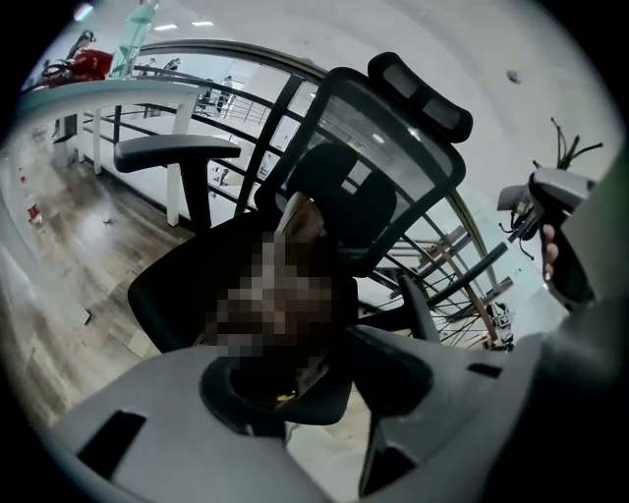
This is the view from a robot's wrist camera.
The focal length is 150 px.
What depth would a depth sensor at the camera report for the surface at (404, 209) in centimetres? Answer in JSON. Answer: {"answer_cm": 39.9}
What depth would a depth sensor at the camera report for the surface at (384, 135) in centimetres? Answer in JSON. Answer: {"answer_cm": 33.5}
quick check: the surface at (227, 183) or the surface at (375, 120) closer to cam? Answer in JSON. Answer: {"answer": "surface at (375, 120)"}
Report the depth value at the surface at (424, 160). Use centimetres. Answer in JSON. Answer: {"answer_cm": 34.3}
